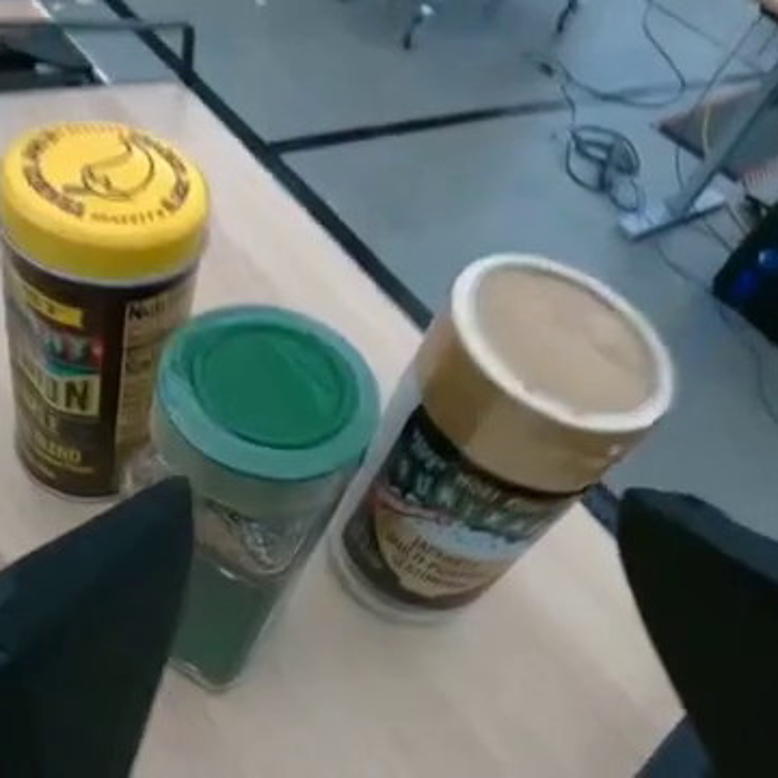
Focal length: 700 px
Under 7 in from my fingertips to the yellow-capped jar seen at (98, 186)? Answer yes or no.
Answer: Yes
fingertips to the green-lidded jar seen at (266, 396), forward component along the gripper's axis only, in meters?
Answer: About 0.032 m along the axis.
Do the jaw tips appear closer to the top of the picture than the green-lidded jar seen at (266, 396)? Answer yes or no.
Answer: No.
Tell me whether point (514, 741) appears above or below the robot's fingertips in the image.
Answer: In the image, point (514, 741) is below the robot's fingertips.
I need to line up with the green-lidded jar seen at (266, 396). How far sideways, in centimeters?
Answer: Best guess: 2.6 cm left.
